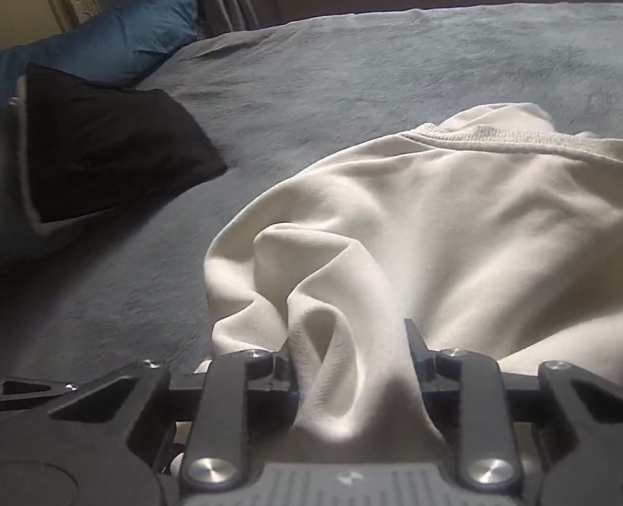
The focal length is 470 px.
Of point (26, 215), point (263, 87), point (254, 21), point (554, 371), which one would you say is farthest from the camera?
point (254, 21)

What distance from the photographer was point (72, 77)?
1.920 feet

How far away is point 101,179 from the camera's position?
0.496 m

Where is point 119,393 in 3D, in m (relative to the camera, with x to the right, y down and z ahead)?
(-0.038, 0.027, 0.084)

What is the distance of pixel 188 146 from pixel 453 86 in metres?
0.316

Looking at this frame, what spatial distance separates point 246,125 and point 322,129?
0.123 m

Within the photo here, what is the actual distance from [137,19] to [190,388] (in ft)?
3.887

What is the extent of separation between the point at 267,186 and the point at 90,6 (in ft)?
4.570

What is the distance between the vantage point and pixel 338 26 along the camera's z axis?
75.3cm

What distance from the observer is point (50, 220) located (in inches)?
18.76

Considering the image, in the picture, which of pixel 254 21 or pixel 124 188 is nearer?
pixel 124 188

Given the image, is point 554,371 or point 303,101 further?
point 303,101

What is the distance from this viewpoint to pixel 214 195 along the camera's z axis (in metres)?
0.466

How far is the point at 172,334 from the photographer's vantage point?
1.112 feet

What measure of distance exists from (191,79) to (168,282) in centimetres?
54.9

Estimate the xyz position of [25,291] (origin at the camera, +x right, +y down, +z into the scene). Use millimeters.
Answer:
(-329, 48, 468)

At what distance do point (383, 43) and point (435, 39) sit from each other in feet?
0.265

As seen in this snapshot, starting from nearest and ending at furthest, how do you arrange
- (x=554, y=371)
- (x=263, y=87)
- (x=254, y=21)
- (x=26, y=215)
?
(x=554, y=371) → (x=26, y=215) → (x=263, y=87) → (x=254, y=21)

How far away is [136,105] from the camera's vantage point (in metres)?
0.598

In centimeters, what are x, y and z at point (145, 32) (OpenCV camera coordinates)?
(-41.6, -53.1, 101.0)

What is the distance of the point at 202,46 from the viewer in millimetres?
964

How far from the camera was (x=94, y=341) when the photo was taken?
0.366 metres

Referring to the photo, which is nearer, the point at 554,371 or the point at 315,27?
the point at 554,371
